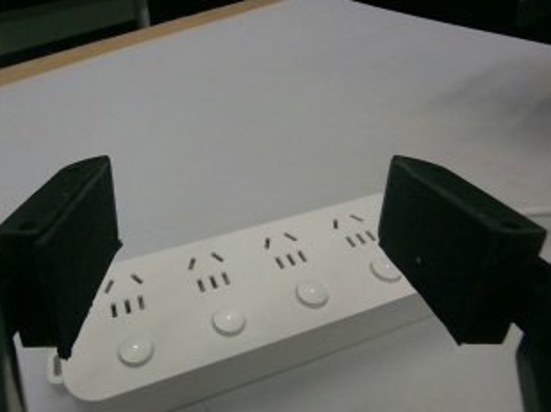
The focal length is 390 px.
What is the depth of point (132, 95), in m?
0.406
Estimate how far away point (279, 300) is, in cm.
18.2
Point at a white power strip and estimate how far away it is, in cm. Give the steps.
Position in the image: (223, 309)
Endpoints: (211, 239), (257, 377)
Span in pixels = √((257 − 211)² + (377 − 239)²) = 145 px
Physical span ≈ 7.2 cm
Depth = focal length × physical span ÷ span in pixels = 390 × 7.2 ÷ 145 = 19.4 cm
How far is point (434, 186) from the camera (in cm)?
8.7
